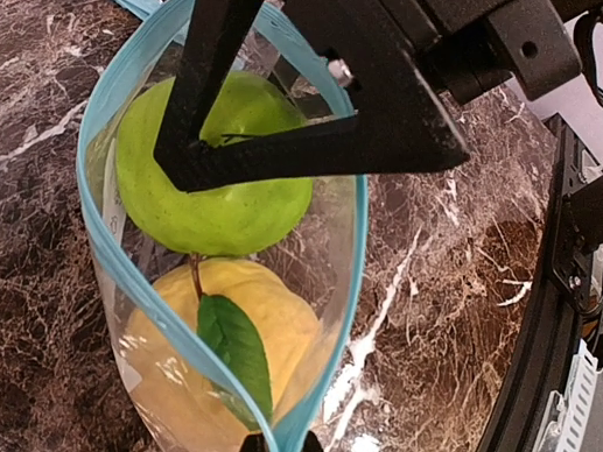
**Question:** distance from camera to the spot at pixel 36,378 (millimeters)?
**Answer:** About 144 mm from the camera.

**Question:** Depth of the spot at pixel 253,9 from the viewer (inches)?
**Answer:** About 3.1 in from the camera.

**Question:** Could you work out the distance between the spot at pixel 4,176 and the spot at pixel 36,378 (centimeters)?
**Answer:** 11.0 cm or so.

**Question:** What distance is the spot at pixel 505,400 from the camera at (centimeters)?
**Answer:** 24.2 cm, roughly.

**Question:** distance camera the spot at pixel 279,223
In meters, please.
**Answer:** I'd estimate 0.141 m.

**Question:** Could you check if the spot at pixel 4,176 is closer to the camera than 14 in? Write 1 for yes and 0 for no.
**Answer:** 1

